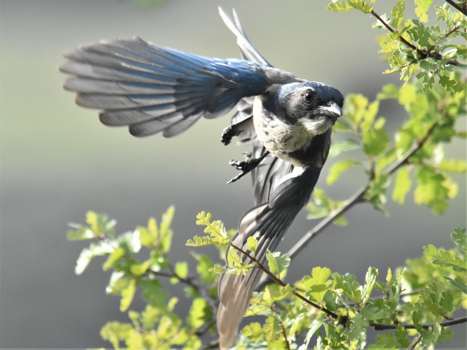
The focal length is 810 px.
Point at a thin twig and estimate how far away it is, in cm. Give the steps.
Position in the image: (284, 284)
Edges: (229, 244), (336, 319)
Size in pixels = √((336 - 229)² + (319 - 244)²) = 131 px
True size ≈ 9.5 cm
Depth = focal length · true size / size in pixels = 810 · 9.5 / 131 = 58.7 cm
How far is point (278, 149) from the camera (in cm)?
62.6
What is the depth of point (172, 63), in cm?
62.7
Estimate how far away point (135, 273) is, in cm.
86.3
